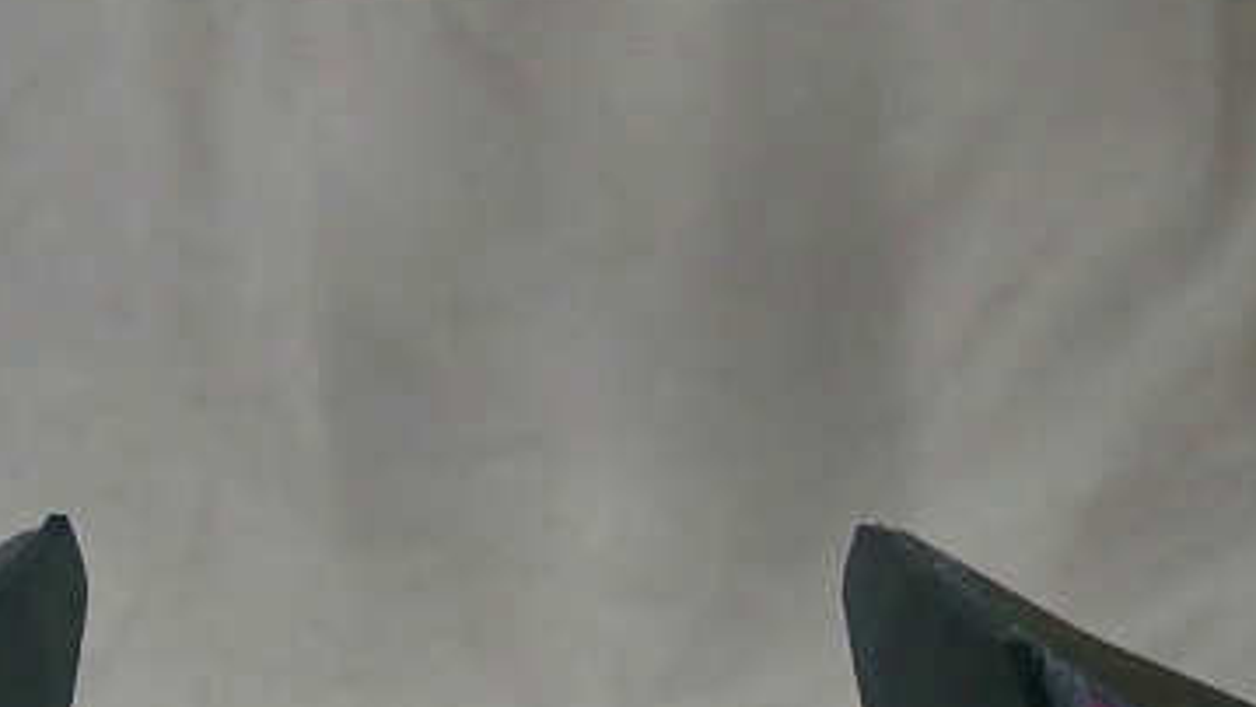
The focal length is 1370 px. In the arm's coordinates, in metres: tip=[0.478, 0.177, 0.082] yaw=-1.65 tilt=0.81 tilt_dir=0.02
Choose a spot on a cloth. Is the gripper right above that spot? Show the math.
Cloth: at (467, 85)
Where the gripper would land: (507, 484)
Error right in the image ≈ -0.006 m
Error up in the image ≈ 0.060 m
Image right, in the arm's axes = (cos(yaw), sin(yaw)) = (cos(-1.65), sin(-1.65)) = (-0.079, -0.997)
Image up, in the arm's axes = (-sin(yaw), cos(yaw)) = (0.997, -0.079)
Move = error right × image right + error up × image up = -0.006 × (-0.079, -0.997) + 0.060 × (0.997, -0.079) = (0.060, 0.001) m
Target = tip + move = (0.478, 0.177) + (0.060, 0.001) = (0.538, 0.178) m
Length of the move = √(0.060² + 0.001²) = 0.060 m
Lined up (within 0.02 m)? 0.060 ≥ 0.02, so no
